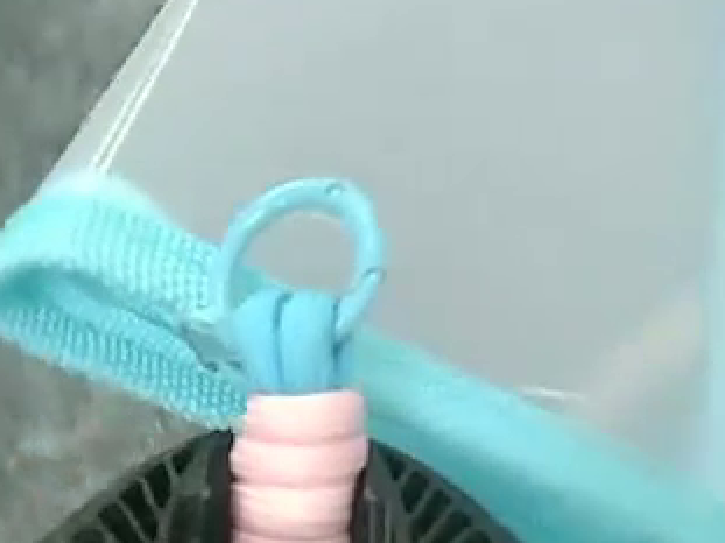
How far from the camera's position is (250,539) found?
119 mm

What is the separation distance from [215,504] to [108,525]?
0.013 metres

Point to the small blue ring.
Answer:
(301,238)

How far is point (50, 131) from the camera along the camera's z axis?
24.8 centimetres

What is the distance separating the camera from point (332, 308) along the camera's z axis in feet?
0.412

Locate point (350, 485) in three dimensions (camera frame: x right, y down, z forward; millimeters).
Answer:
(-1, 25, 122)

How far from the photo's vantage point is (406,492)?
12.0 cm

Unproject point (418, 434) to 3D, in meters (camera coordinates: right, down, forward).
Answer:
(0.008, 0.024, 0.153)

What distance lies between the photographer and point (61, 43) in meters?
0.250

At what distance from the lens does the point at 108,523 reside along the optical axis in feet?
0.360

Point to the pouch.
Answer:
(530, 120)

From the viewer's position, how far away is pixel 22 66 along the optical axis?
248 mm

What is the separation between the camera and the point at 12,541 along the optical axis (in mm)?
236
